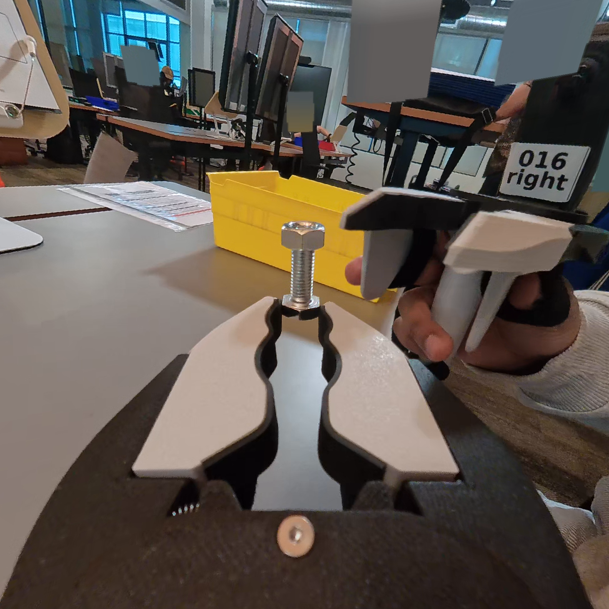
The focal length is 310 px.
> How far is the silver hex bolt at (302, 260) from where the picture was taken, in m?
~0.126 meters.
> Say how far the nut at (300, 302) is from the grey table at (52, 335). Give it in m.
~0.237 meters.
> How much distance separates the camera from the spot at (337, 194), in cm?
~57.7 centimeters.
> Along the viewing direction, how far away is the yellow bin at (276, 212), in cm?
~41.8 centimeters.
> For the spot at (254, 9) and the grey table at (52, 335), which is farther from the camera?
The spot at (254, 9).
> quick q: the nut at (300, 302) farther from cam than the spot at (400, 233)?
No.
